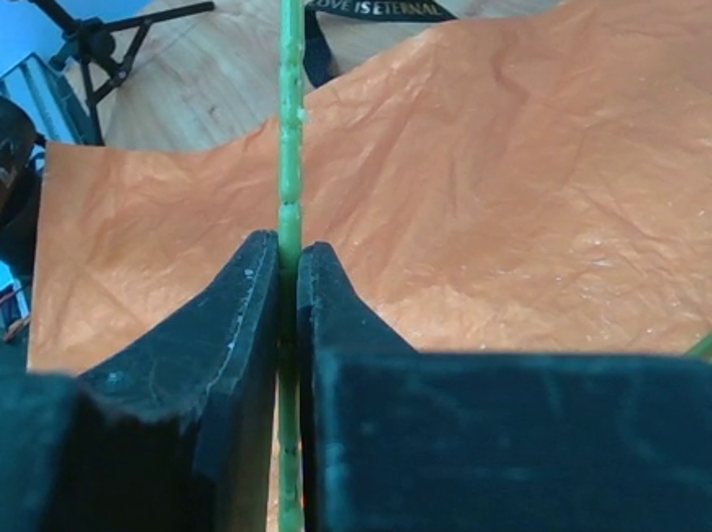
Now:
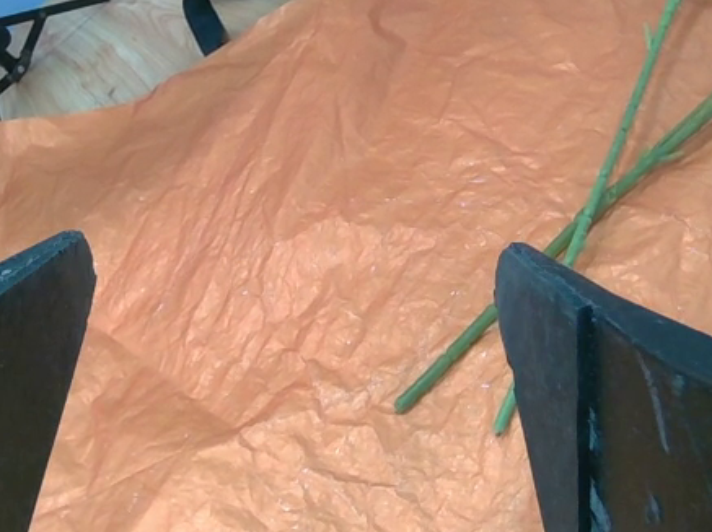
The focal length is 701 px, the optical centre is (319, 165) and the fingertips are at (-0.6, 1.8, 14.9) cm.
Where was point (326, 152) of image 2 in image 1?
[438, 209]
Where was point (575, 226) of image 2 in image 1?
out of view
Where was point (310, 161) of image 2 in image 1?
[420, 218]
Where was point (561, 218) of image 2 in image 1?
[699, 321]
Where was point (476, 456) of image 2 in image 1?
out of view
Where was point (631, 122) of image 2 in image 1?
out of view
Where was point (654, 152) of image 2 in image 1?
out of view
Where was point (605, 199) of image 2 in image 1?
out of view
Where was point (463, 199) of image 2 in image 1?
[586, 282]
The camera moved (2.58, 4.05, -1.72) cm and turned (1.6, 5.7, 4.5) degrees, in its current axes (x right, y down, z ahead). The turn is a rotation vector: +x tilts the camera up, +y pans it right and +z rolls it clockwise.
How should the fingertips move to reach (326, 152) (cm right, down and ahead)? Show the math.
Match in image 1: (438, 209)
Lens distortion: small
Corrected for the turn = (438, 209) rotated by (-1.6, -5.7, -4.5) degrees = (371, 221)
Parallax in y = 221 - 152 = 69 px
Pixels from centre = 221 - 165 = 56 px
Depth = (focal length * move down - pixels from centre * move ahead) / parallax = (701 * 4.05 - 56 * (-1.72)) / 69 = (2839.05 - (-96.32)) / 69 = 2935.37 / 69 = 42.5 cm
Right of the camera = (x - centre x) * depth / focal length = (326 - 319) * 42.5 / 701 = 0.4 cm
Down from the camera = (y - centre y) * depth / focal length = (152 - 165) * 42.5 / 701 = -0.8 cm
Offset = (right, down, depth) - fingertips = (0.4, -0.8, 42.5) - (-0.6, 1.8, 14.9) = (1.0, -2.6, 27.6) cm
If I closed now, would that point be between the fingertips? no
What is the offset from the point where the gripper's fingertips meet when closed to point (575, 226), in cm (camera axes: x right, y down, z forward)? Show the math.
Match in image 1: out of view, so can't triangulate
Depth by eye: about 32.3 cm
Right of the camera = (x - centre x) * depth / focal length = (575 - 319) * 32.3 / 701 = 11.8 cm
Down from the camera = (y - centre y) * depth / focal length = (226 - 165) * 32.3 / 701 = 2.8 cm
Offset = (right, down, depth) - fingertips = (11.8, 2.8, 32.3) - (-0.6, 1.8, 14.9) = (12.4, 1.0, 17.4) cm
If I closed now, would that point be between the fingertips? no
